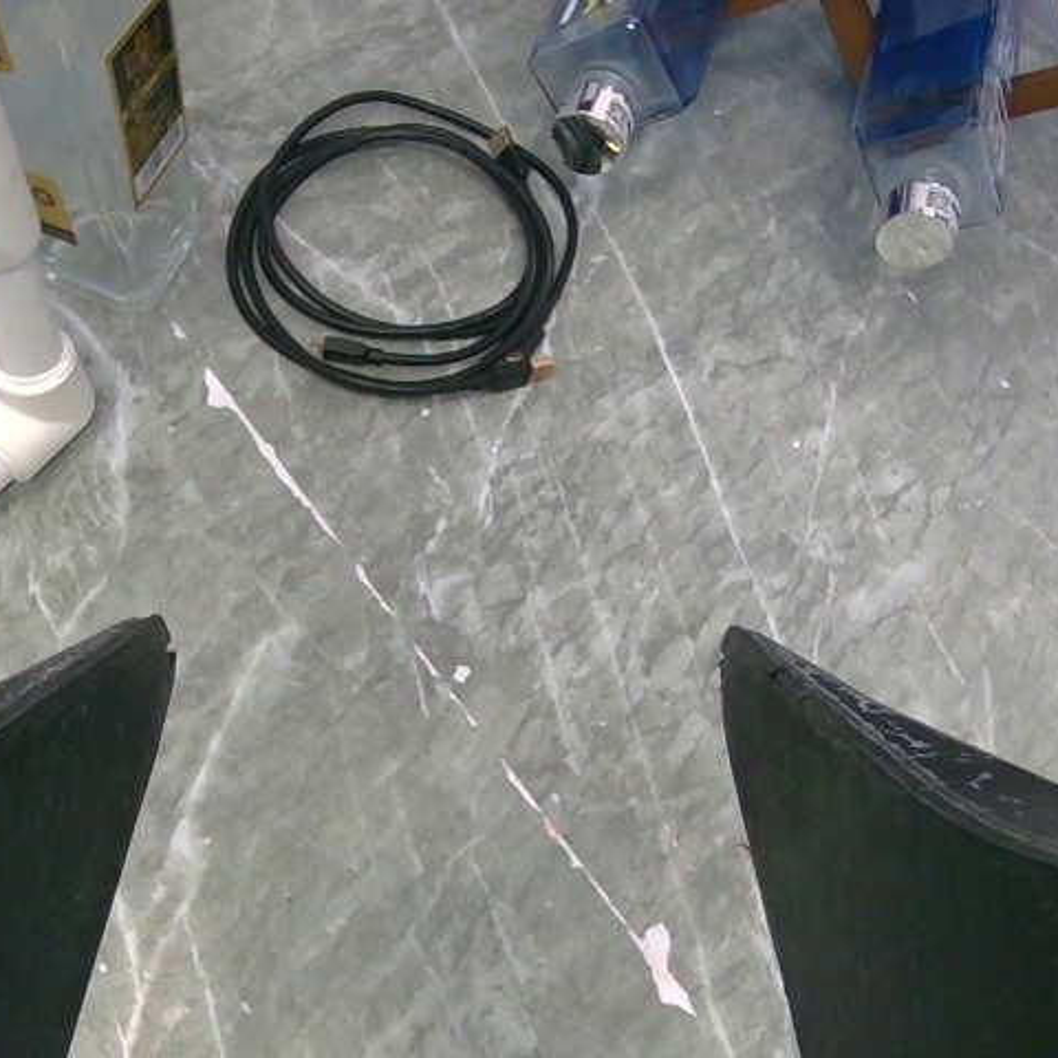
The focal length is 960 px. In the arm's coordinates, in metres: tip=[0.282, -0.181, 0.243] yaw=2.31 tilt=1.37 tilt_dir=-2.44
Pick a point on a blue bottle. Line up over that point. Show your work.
Blue bottle: pixel (624, 49)
Where the gripper would land: (366, 863)
Error right in the image ~ 0.086 m
Error up in the image ~ 0.327 m
Image right, in the arm's axes = (cos(yaw), sin(yaw)) = (cos(2.31), sin(2.31)) = (-0.674, 0.739)
Image up, in the arm's axes = (-sin(yaw), cos(yaw)) = (-0.739, -0.674)
Move = error right * image right + error up * image up = 0.086 * (-0.674, 0.739) + 0.327 * (-0.739, -0.674) = (-0.300, -0.157) m
New position = tip + move = (0.282, -0.181) + (-0.300, -0.157) = (-0.018, -0.338) m
Distance to move = sqrt((-0.300)**2 + (-0.157)**2) = 0.339 m
Already lined up (within 0.02 m)? 0.339 >= 0.02, so no
